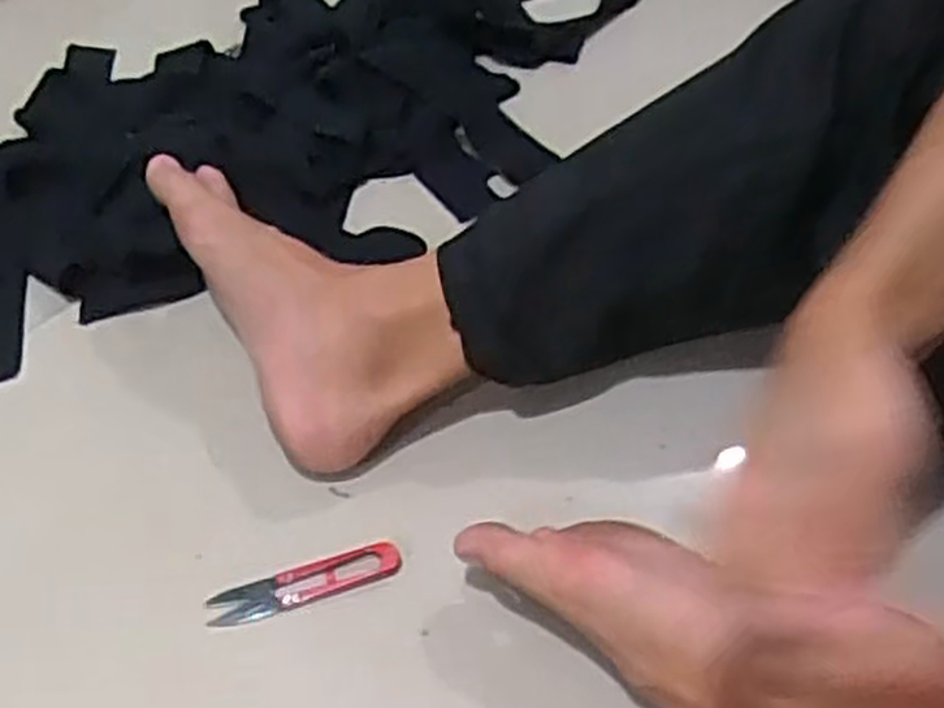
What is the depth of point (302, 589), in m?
0.558
